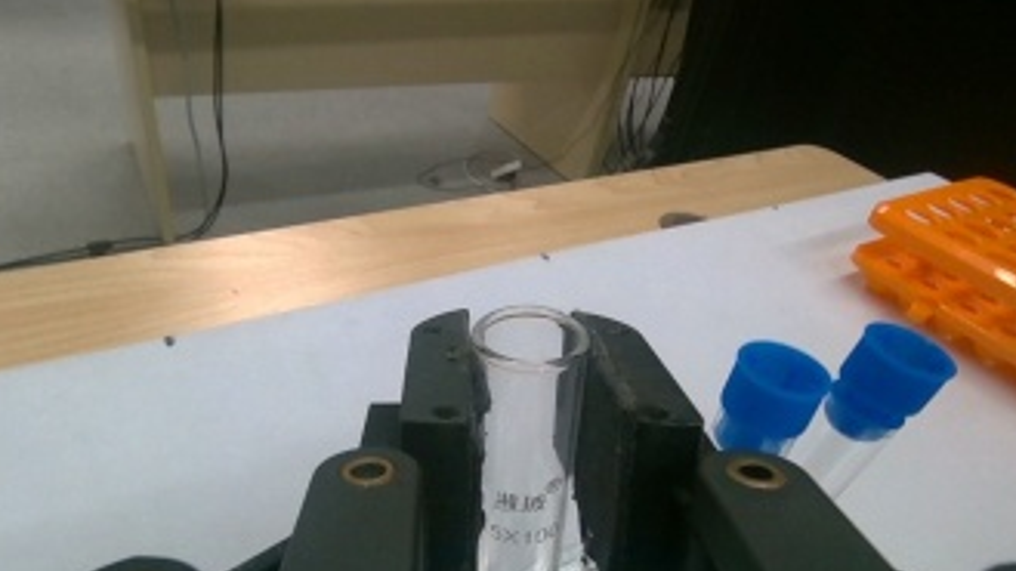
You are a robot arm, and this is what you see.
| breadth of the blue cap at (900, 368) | 1.5 cm |
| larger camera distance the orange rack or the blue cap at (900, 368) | the orange rack |
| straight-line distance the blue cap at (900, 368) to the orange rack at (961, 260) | 28.6 cm |
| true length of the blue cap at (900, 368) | 2.2 cm |
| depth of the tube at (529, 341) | 10.5 cm |
